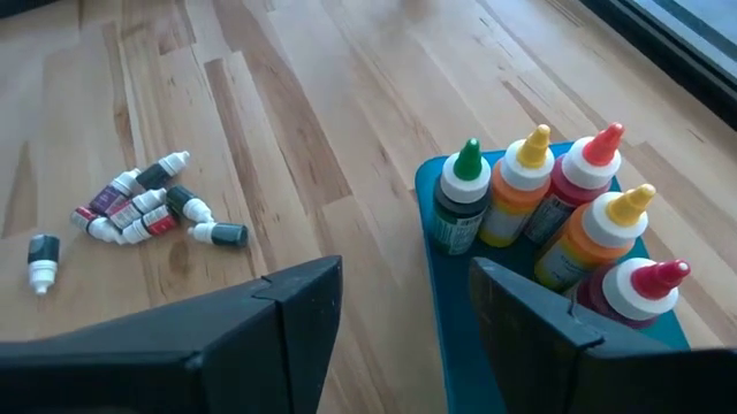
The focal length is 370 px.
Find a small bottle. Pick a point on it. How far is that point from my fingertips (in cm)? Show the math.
Where the fingertips would meet: at (412, 271), depth ≈ 10.9 cm
Small bottle: at (44, 243), depth ≈ 31.0 cm
Forward = object depth - fingertip depth = 31.0 - 10.9 = 20.1 cm
Right of the fingertips ≈ -28.9 cm
Down from the fingertips ≈ 1.1 cm
Total distance = √(forward² + right² + down²) = √(20.1² + (-28.9)² + 1.1²) = 35.2 cm
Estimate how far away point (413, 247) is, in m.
0.301
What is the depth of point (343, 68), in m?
0.398
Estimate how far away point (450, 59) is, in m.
0.392
